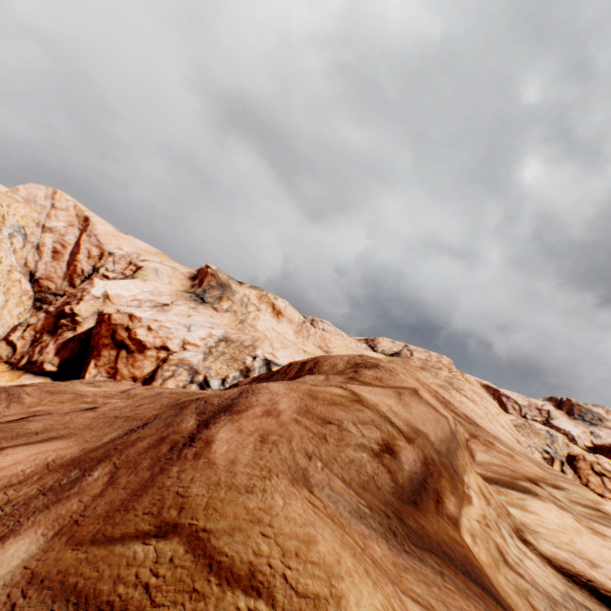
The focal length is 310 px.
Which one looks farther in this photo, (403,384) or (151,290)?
(151,290)

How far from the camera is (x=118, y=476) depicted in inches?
144

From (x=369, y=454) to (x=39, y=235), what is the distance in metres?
46.6

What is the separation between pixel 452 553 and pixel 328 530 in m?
1.84

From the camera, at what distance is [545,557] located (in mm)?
4441

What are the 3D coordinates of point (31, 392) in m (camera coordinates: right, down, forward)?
(-6.63, 2.12, 7.41)

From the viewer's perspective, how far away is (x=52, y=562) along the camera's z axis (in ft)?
8.27

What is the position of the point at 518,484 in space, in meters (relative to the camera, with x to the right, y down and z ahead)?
(4.07, 3.42, 5.83)

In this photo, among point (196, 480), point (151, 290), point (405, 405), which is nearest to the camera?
point (196, 480)

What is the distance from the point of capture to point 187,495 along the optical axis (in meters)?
2.91

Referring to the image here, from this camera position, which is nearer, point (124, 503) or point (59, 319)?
point (124, 503)

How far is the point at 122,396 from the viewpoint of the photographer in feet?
28.9

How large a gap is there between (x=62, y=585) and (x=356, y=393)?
185 inches

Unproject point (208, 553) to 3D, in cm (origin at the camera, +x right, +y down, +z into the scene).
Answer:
(-73, 185, 229)

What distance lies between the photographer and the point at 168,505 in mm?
2852

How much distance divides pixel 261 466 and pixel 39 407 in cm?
666

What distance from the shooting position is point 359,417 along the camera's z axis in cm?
507

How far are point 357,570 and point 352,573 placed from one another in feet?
0.37

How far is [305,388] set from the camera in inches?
244

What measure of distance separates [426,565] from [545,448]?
52.9 meters

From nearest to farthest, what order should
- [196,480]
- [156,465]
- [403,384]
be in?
[196,480]
[156,465]
[403,384]

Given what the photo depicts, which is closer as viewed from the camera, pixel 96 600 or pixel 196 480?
pixel 96 600

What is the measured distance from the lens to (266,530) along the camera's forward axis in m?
2.42
